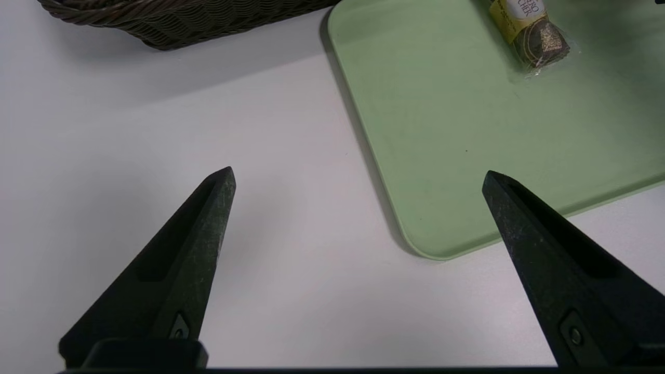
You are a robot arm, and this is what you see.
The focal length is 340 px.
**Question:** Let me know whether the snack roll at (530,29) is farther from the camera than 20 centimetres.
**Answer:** Yes.

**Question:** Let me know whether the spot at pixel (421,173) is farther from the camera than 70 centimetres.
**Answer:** No.

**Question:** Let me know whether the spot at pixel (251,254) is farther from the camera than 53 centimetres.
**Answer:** No.

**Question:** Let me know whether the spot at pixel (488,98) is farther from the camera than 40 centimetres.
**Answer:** No.

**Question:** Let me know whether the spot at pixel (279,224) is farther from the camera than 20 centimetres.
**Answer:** Yes.

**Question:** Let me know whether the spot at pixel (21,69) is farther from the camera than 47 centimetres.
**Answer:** No.

